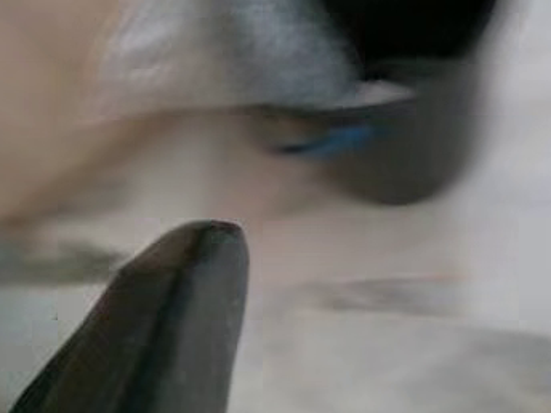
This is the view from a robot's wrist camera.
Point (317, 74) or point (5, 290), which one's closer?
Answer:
point (317, 74)
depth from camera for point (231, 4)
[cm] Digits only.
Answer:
58
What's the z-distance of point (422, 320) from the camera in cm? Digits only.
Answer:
77
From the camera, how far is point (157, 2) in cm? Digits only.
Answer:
59
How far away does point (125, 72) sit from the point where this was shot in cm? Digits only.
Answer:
59
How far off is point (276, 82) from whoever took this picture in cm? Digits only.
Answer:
57
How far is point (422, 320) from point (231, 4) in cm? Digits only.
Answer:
43
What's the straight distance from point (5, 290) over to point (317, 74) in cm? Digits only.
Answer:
54
